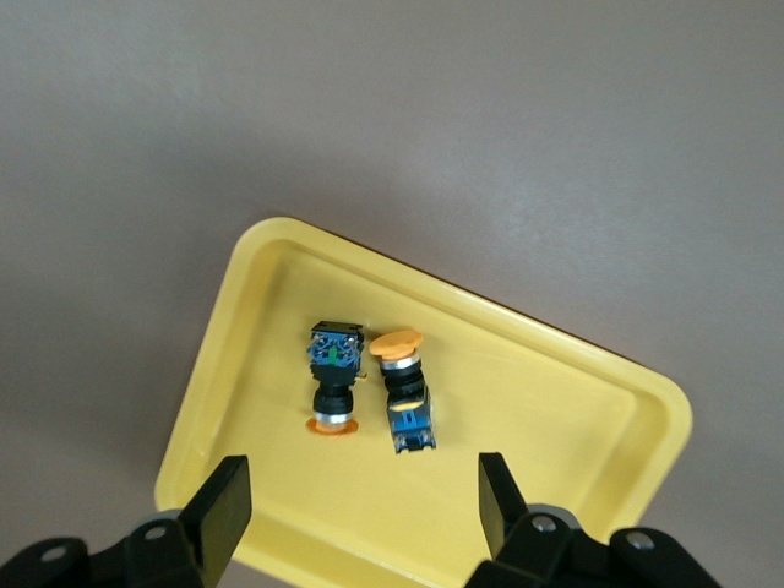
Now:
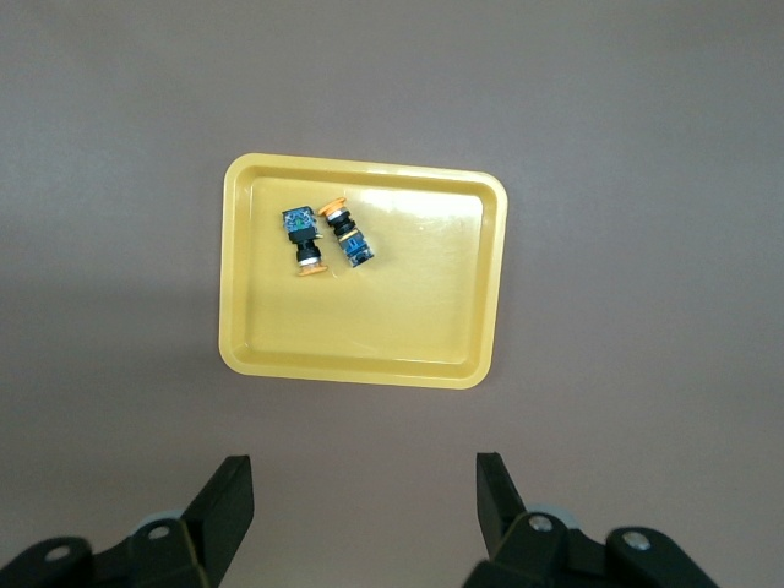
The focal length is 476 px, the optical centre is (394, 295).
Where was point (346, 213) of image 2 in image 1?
[414, 365]
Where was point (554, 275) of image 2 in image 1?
[708, 551]
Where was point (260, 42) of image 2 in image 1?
[367, 31]
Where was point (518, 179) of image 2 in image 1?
[713, 392]
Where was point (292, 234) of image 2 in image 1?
[317, 367]
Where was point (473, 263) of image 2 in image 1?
[585, 490]
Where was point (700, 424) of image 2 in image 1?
out of view
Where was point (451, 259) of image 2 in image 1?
[553, 472]
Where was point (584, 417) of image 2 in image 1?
out of view
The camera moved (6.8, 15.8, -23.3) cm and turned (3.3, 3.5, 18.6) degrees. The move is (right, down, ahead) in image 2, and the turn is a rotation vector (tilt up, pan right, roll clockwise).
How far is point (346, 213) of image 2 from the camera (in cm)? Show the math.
In image 1: (414, 365)
Lens distortion: small
Corrected for the turn = (414, 365) rotated by (-3.3, -3.5, -18.6) degrees = (411, 387)
Shift in y = 387 - 213 = 174 px
Pixels from centre = 387 - 295 = 92 px
Depth = (focal length * move down - pixels from centre * move ahead) / shift = (476 * 15.8 - 92 * (-23.3)) / 174 = (7520.8 - (-2143.6)) / 174 = 9664.4 / 174 = 55.5 cm
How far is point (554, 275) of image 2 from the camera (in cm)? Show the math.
In image 1: (708, 551)
Lens distortion: small
Corrected for the turn = (708, 551) rotated by (-3.3, -3.5, -18.6) degrees = (743, 466)
Shift in y = 466 - 275 = 191 px
Pixels from centre = 466 - 295 = 171 px
Depth = (focal length * move down - pixels from centre * move ahead) / shift = (476 * 15.8 - 171 * (-23.3)) / 191 = (7520.8 - (-3984.3)) / 191 = 11505.1 / 191 = 60.2 cm
